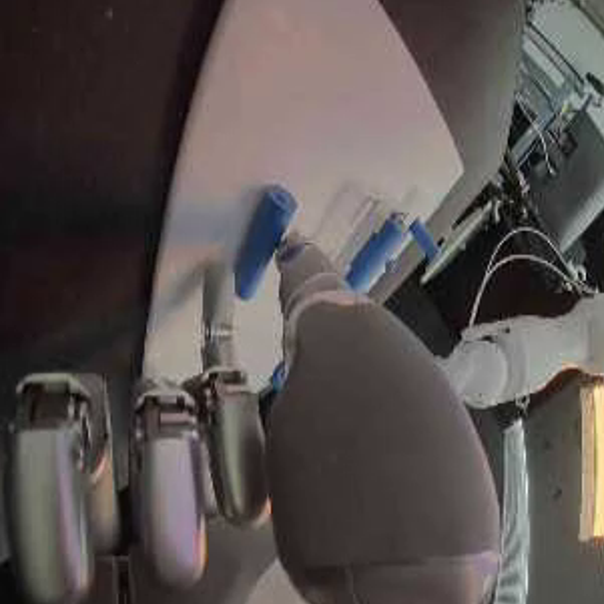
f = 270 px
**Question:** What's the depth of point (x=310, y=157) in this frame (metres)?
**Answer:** 0.121

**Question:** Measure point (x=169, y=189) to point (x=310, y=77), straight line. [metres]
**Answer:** 0.061

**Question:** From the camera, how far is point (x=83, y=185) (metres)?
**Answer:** 0.059

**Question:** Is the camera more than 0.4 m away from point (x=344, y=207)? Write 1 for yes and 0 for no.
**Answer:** 0

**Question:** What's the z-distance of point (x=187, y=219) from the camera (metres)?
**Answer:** 0.095

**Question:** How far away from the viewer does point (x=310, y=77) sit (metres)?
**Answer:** 0.090

